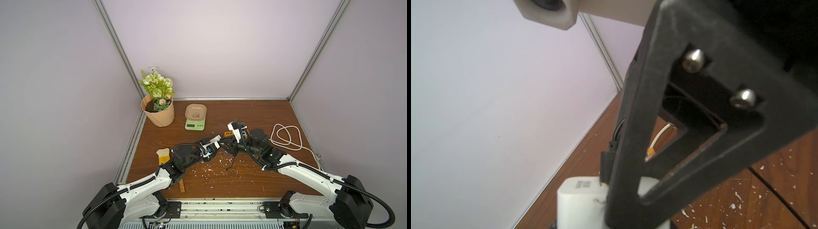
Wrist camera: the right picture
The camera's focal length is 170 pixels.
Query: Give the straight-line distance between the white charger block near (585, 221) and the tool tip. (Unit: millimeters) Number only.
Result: 36
